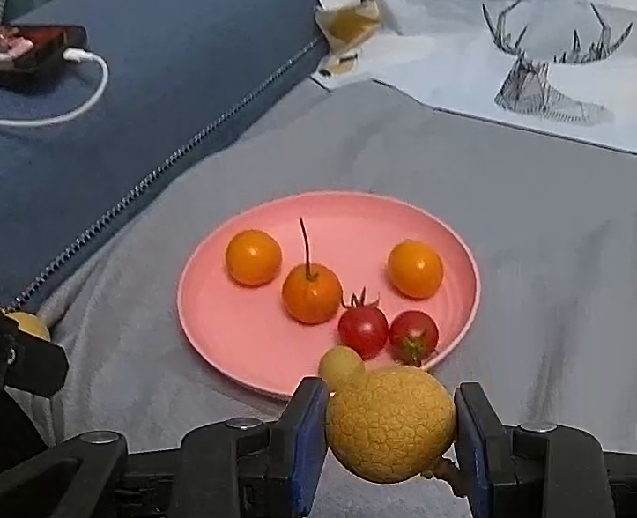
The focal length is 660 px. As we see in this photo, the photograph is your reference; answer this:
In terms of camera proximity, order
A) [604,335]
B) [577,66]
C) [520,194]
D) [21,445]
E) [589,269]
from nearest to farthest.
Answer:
[21,445]
[604,335]
[589,269]
[520,194]
[577,66]

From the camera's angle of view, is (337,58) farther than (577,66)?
Yes

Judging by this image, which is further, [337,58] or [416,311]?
[337,58]

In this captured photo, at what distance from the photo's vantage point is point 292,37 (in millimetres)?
699

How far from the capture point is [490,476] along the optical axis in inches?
3.75

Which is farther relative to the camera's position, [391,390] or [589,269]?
[589,269]

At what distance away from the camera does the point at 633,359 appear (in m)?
0.380

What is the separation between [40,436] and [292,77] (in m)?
0.478

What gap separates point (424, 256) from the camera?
0.434 m

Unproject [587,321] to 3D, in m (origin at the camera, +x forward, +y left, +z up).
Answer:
(0.410, -0.176, -0.043)

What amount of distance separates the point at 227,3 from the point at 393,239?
0.294 meters

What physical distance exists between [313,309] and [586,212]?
0.815 feet

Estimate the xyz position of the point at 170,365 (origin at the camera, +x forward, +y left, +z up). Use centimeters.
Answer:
(41.3, 9.5, -6.8)

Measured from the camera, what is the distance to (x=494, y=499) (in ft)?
0.303

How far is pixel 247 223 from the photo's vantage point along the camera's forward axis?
49.3 centimetres

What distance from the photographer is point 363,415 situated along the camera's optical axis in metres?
0.132

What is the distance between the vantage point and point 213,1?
58.9 centimetres

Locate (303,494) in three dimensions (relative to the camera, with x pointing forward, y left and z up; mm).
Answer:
(101, 3, -37)

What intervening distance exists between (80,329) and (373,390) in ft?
1.070

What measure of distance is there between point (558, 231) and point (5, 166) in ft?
1.335

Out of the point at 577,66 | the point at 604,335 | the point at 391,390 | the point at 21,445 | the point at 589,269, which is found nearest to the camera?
the point at 391,390

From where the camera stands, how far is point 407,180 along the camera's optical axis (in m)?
0.560

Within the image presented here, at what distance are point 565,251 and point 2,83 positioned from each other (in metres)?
0.430
